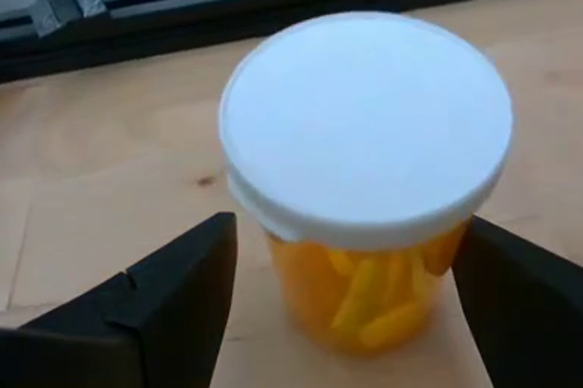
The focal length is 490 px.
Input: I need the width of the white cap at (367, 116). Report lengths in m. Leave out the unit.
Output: 0.049
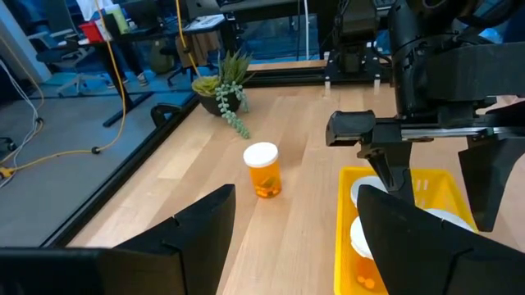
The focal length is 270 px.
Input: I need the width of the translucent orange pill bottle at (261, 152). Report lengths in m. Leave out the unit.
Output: 0.040
